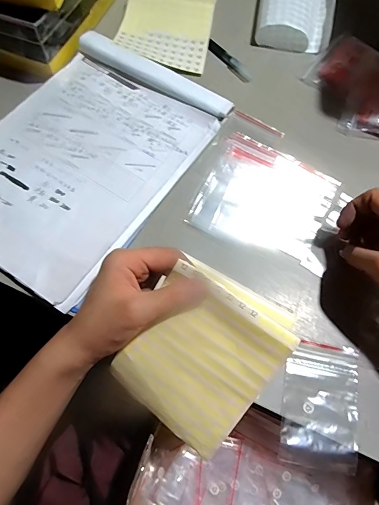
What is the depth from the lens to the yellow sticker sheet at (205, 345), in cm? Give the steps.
Edges: (258, 296), (161, 422)
Actual size parallel to the image plane ≈ 14.3 cm
Apparent size = √((258 − 161)² + (422 − 296)²) = 159 px
Focal length ≈ 350 px
Distance = focal length × actual size / apparent size = 350 × 14.3 / 159 = 31.5 cm
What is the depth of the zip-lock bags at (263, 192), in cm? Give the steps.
Edges: (213, 166), (333, 220)
Actual size parallel to the image plane ≈ 15.0 cm
Apparent size = √((333 − 213)² + (220 − 166)²) = 132 px
Distance = focal length × actual size / apparent size = 350 × 15.0 / 132 = 39.8 cm
